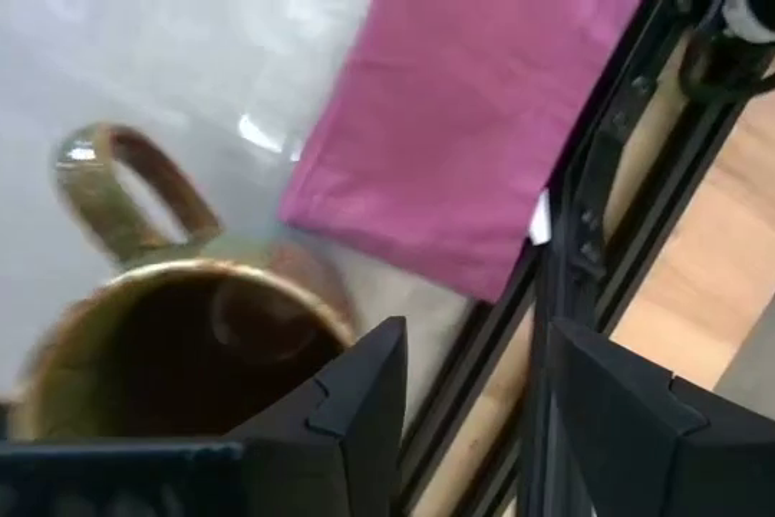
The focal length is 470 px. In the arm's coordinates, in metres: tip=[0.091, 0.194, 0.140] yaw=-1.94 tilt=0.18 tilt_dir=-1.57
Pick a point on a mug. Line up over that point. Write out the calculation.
Mug: pixel (175, 345)
Going straight down, the gripper lands at: (419, 214)
Offset right in the image: about -0.120 m
Offset up in the image: about -0.053 m
Image right, in the arm's axes = (cos(yaw), sin(yaw)) = (cos(-1.94), sin(-1.94)) = (-0.361, -0.933)
Image up, in the arm's axes = (-sin(yaw), cos(yaw)) = (0.933, -0.361)
Move = offset right * image right + offset up * image up = -0.120 * (-0.361, -0.933) + (-0.053) * (0.933, -0.361) = (-0.006, 0.131) m
Goal = tip + move = (0.091, 0.194) + (-0.006, 0.131) = (0.085, 0.325) m
Length of the move = sqrt((-0.006)^2 + 0.131^2) = 0.131 m
Lined up already (within 0.02 m)? 0.131 >= 0.02, so no
